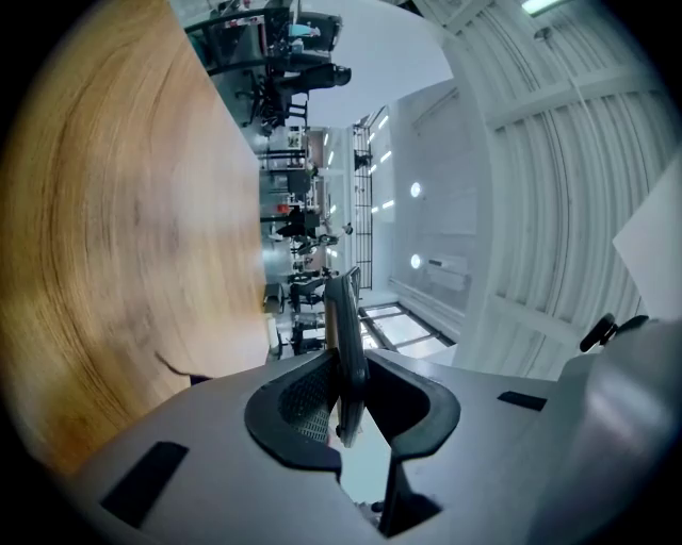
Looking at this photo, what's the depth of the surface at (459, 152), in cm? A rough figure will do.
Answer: 353 cm
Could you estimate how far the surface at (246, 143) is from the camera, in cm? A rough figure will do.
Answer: 53 cm
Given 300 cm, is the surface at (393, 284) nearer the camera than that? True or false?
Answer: false
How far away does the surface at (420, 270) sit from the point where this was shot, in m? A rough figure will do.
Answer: 5.80 m
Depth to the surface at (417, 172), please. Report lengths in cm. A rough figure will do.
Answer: 529 cm
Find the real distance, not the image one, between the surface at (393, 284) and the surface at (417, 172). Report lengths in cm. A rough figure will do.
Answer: 459 cm
